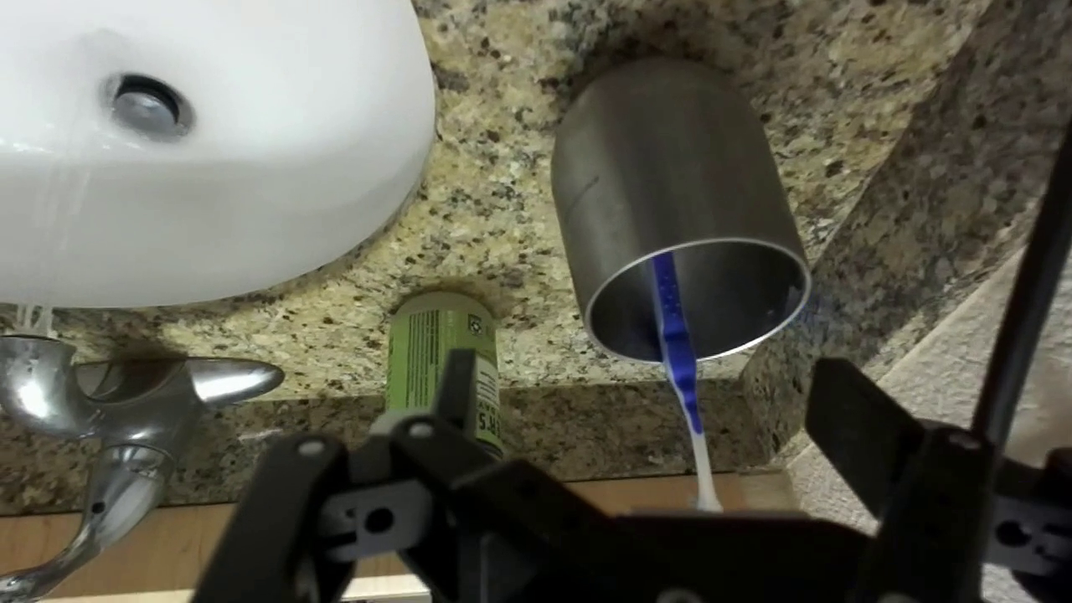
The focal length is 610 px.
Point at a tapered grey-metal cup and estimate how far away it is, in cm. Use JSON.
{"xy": [662, 159], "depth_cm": 22.7}
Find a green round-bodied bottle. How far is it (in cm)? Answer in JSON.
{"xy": [419, 352], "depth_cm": 36.3}
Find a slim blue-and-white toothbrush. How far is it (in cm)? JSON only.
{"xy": [677, 335], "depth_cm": 24.7}
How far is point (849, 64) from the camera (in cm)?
28.1
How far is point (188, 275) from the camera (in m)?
0.372
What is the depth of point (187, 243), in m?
0.355
